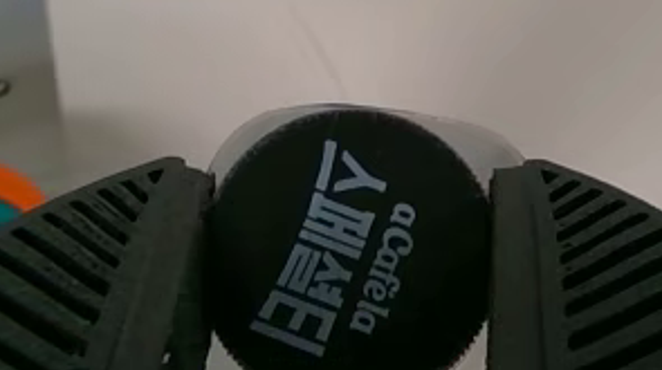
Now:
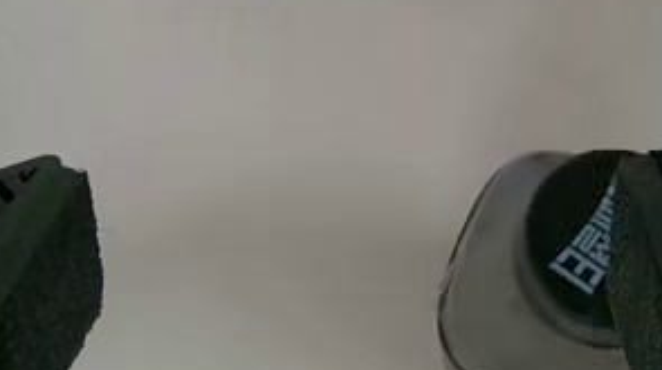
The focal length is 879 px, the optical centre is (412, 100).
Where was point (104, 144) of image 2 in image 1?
[504, 103]
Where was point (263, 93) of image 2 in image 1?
out of view
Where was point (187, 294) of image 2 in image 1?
hidden
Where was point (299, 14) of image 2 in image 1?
out of view
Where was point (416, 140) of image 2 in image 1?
out of view
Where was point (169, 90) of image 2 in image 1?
[574, 73]
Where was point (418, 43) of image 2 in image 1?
out of view
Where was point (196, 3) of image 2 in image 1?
out of view
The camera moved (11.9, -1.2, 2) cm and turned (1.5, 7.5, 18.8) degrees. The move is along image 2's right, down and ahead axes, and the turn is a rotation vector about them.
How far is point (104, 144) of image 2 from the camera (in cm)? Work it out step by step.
Match in image 1: (504, 103)
Lens distortion: small
With the camera's turn undone = (504, 103) rotated by (-1.5, -7.5, -18.8) degrees = (390, 115)
Parallax in x = 390 − 104 = 286 px
Pixels from centre = 390 − 412 = -22 px
Depth = (focal length × move right − pixels from centre × move ahead) ÷ parallax = (879 × 11.9 − (-22) × 2) ÷ 286 = (10460.1 − (-44)) ÷ 286 = 10504.1 ÷ 286 = 36.7 cm
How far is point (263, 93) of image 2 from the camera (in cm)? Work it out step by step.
Match in image 1: out of view, so can't triangulate
Estimated depth ≈ 37.3 cm
